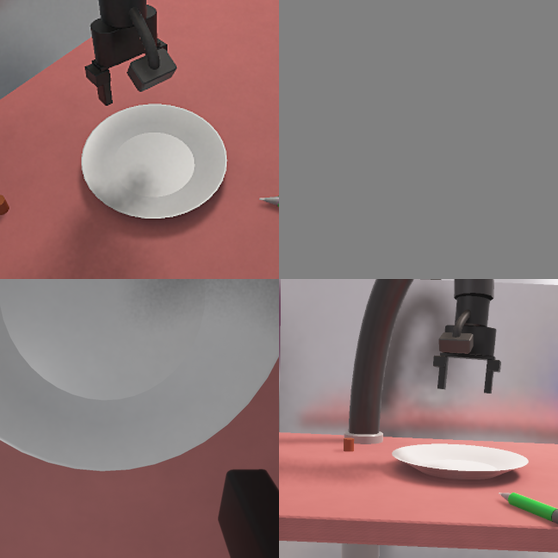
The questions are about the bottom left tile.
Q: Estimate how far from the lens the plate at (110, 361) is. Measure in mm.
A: 200 mm
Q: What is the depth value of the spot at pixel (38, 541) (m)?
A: 0.276 m
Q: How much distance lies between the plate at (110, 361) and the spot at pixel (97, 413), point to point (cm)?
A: 4.0 cm
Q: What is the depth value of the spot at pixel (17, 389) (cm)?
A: 19.9 cm
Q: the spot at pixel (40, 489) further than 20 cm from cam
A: yes
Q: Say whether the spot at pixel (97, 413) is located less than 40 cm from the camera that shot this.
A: yes
